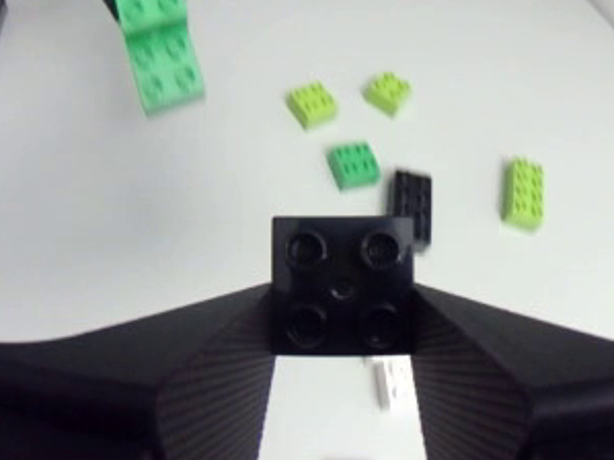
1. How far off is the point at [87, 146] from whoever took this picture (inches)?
The point at [87, 146] sits about 13.8 in away.
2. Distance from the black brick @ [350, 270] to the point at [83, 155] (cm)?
Straight line: 31.9 cm.
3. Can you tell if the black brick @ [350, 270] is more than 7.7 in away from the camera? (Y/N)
N
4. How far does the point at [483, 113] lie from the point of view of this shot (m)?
About 0.433 m from the camera.
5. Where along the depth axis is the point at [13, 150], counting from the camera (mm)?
The point at [13, 150] sits about 337 mm away.
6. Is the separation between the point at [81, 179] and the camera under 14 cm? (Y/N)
N
